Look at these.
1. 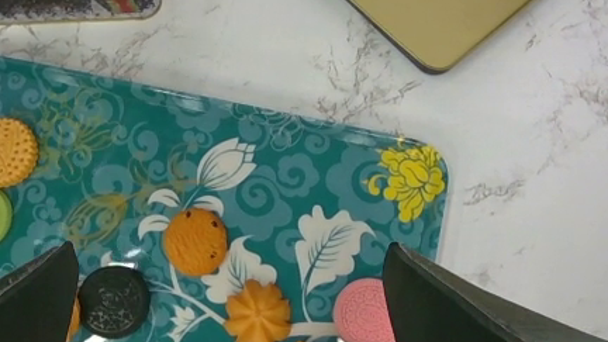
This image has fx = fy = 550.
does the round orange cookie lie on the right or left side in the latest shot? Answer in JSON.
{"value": "left"}

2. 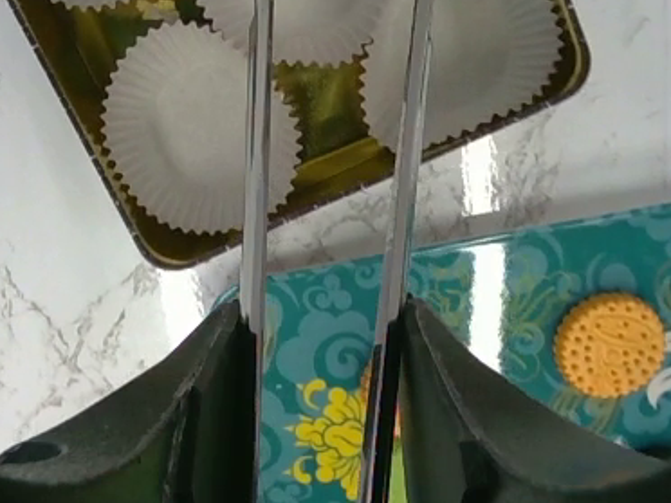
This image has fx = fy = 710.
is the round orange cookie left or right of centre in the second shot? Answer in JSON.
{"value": "right"}

